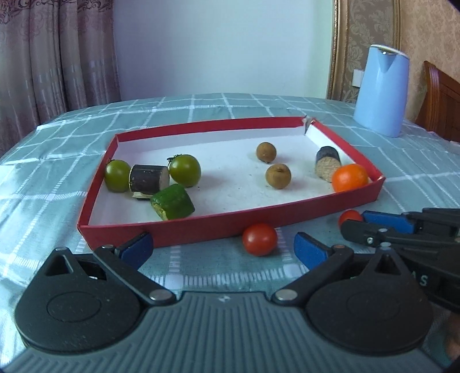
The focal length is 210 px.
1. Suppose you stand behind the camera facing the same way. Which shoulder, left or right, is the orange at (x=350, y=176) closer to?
right
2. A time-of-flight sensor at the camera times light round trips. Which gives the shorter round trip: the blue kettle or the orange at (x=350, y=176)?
the orange
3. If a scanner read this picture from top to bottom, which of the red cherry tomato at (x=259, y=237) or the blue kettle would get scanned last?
the red cherry tomato
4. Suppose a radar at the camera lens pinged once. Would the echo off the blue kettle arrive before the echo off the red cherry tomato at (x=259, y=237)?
no
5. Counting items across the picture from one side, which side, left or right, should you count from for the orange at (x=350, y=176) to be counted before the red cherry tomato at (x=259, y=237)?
right
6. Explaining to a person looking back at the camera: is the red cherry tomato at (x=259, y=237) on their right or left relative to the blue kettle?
right
